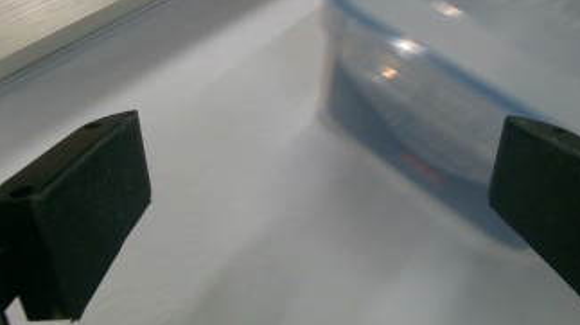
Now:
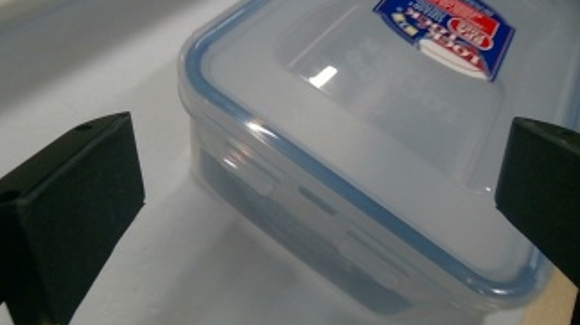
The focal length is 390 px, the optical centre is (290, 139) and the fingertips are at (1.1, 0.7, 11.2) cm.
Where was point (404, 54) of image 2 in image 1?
out of view
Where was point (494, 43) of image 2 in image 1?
out of view
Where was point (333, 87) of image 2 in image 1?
[468, 10]
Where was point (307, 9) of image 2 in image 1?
out of view
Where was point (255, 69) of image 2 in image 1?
out of view
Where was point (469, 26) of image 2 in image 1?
out of view
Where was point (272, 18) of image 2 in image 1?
out of view
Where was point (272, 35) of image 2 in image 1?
out of view
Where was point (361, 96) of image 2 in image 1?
[498, 17]
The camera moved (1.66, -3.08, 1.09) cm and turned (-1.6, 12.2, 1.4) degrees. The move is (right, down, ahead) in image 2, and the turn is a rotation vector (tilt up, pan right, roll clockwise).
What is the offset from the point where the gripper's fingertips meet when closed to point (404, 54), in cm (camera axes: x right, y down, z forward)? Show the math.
In image 1: out of view, so can't triangulate
Estimated depth ≈ 13.8 cm
Right of the camera = (x - centre x) × depth / focal length = (404 - 290) × 13.8 / 390 = 4.0 cm
Down from the camera = (y - centre y) × depth / focal length = (54 - 139) × 13.8 / 390 = -3.0 cm
From the fingertips = (right, down, depth) - fingertips = (4.0, -3.0, 13.8) - (1.1, 0.7, 11.2) = (2.9, -3.7, 2.6) cm
Is that point where the fingertips would close? no
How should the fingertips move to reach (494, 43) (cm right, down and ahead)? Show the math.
In image 1: out of view, so can't triangulate
Estimated depth ≈ 15.4 cm
Right of the camera = (x - centre x) × depth / focal length = (494 - 290) × 15.4 / 390 = 8.1 cm
Down from the camera = (y - centre y) × depth / focal length = (43 - 139) × 15.4 / 390 = -3.8 cm
From the fingertips = (right, down, depth) - fingertips = (8.1, -3.8, 15.4) - (1.1, 0.7, 11.2) = (7.0, -4.5, 4.2) cm
Is that point where the fingertips would close? no
